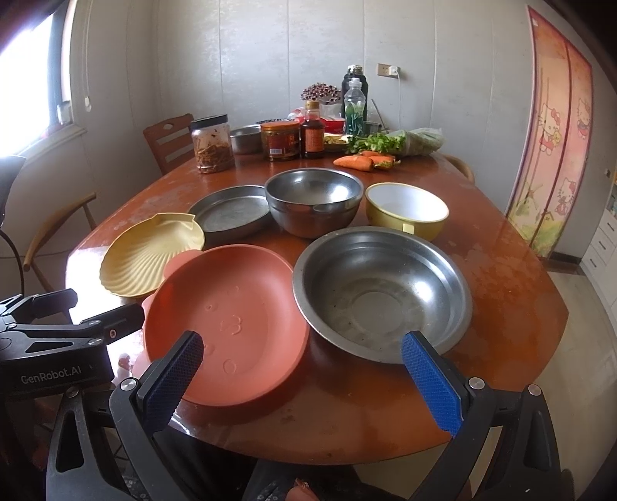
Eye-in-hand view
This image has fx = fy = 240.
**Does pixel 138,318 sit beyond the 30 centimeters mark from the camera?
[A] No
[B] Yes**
A

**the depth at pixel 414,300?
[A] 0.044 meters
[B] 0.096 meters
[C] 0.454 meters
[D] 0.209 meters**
D

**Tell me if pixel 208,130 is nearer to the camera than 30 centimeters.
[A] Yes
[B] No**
B

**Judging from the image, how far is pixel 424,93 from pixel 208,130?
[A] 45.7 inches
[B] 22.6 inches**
A

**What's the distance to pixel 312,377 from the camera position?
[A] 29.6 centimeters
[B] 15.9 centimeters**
B

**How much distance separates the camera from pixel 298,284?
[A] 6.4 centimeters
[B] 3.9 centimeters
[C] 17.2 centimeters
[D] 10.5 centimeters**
C

